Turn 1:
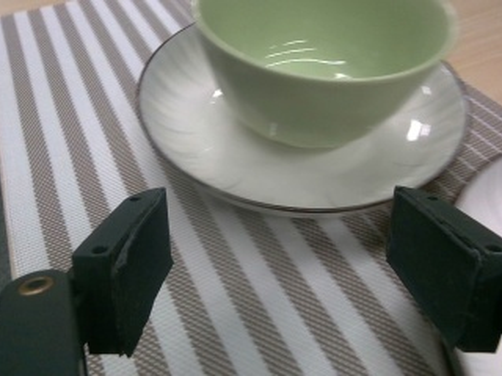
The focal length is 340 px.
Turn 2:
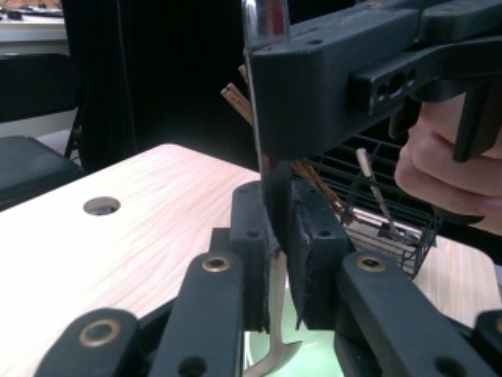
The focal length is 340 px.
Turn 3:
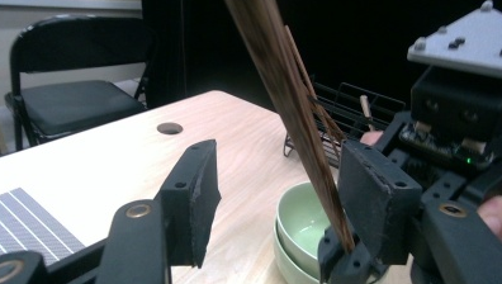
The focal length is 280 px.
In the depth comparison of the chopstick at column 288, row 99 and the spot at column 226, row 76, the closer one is the chopstick at column 288, row 99.
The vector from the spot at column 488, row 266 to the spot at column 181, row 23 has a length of 1627 millimeters.
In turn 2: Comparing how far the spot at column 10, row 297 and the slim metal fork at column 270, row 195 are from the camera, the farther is the spot at column 10, row 297.
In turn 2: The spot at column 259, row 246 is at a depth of 78 millimeters.
